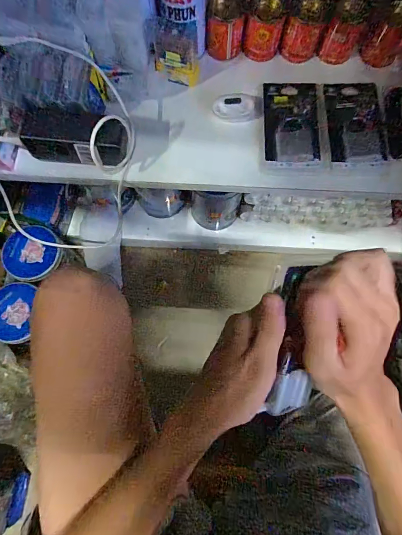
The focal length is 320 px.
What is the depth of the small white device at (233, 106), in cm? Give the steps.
Edge pixels: (212, 109), (261, 107)
Real span ≈ 7.3 cm
Apparent span = sqrt((261 - 212)^2 + (109 - 107)^2) = 49 px
Depth = focal length * real span / apparent span = 320 * 7.3 / 49 = 47.7 cm
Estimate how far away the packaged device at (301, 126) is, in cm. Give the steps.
Edge pixels: (297, 83), (297, 168)
Real span ≈ 12.6 cm
Apparent span = 168 - 83 = 85 px
Depth = focal length * real span / apparent span = 320 * 12.6 / 85 = 47.4 cm
